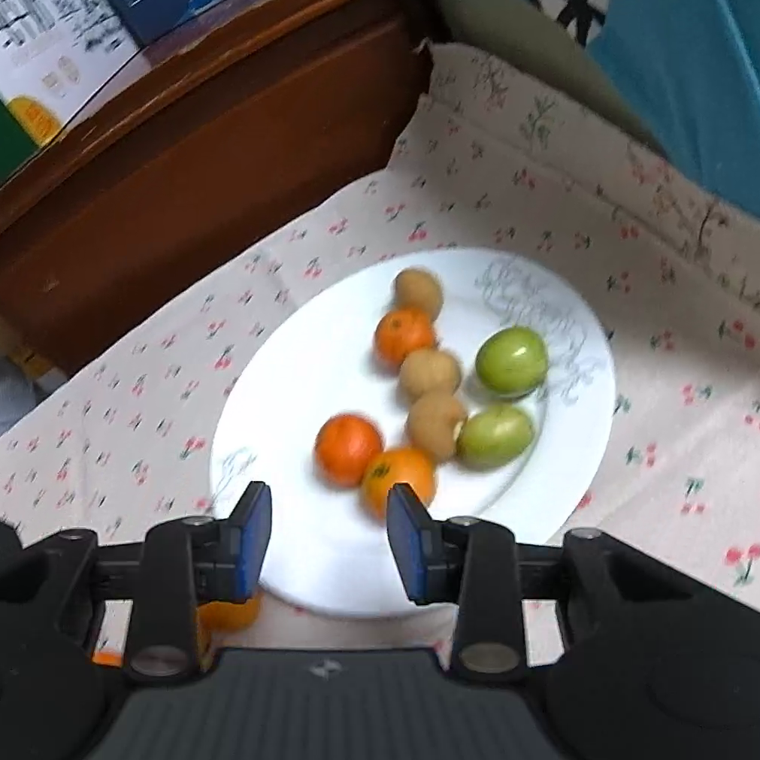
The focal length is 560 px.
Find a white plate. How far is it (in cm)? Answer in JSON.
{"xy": [329, 559], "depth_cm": 23.0}
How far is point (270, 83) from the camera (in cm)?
37.3
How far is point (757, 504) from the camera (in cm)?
15.8
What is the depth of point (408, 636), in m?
0.198
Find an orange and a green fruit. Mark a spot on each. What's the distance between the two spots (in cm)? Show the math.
Orange: pixel (350, 440), depth ≈ 24.2 cm
Green fruit: pixel (492, 437), depth ≈ 21.5 cm
Difference in the image plane ≈ 5.5 cm
Depth difference = 24.2 - 21.5 = 2.7 cm
Distance = √(difference in the image plane² + depth difference²) = √(5.5² + 2.7²) = 6.1 cm
